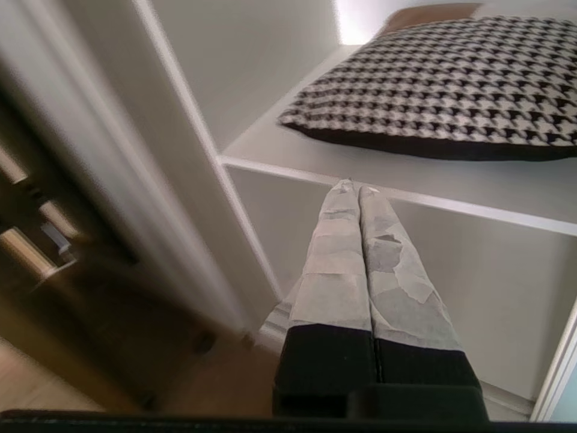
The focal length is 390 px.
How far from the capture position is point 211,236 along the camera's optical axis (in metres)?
0.789

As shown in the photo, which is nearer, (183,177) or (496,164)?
(496,164)

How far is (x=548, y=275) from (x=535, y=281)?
0.035 m

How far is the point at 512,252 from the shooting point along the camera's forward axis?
906 mm

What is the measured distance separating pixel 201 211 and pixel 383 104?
0.407 metres

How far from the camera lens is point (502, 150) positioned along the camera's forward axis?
425 mm

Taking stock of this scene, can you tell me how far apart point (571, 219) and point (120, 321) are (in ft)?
3.968

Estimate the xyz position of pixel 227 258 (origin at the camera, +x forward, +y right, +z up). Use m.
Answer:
(0.841, -0.129, -0.091)

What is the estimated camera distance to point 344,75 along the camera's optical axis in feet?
1.837

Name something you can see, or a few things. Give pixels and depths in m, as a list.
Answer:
- cushion [461,90]: 0.448 m

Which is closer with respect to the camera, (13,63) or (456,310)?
(13,63)

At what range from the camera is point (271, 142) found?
687mm

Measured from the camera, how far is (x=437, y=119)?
18.05 inches

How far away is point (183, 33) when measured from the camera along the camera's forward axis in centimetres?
60.5

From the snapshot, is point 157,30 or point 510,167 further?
point 157,30

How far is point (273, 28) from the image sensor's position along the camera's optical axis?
0.751m

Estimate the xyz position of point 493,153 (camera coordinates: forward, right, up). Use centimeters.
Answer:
(44.0, 24.4, 7.5)

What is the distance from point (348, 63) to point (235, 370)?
30.48 inches
